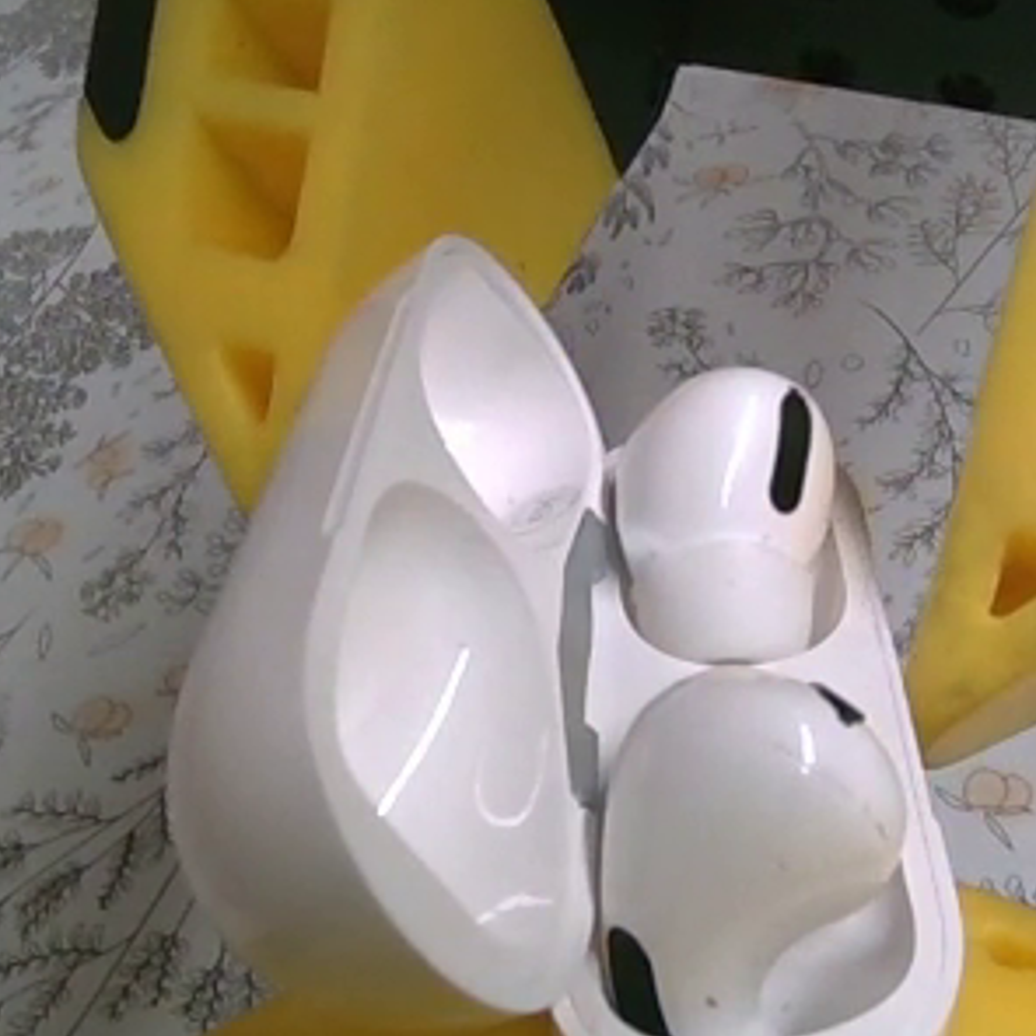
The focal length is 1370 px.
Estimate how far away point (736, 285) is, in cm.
40.3
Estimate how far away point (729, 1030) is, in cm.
6.5
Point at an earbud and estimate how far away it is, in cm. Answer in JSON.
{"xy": [757, 813], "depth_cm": 6.4}
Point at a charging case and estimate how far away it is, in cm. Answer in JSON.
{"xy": [421, 673], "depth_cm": 6.5}
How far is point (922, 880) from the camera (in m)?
0.069
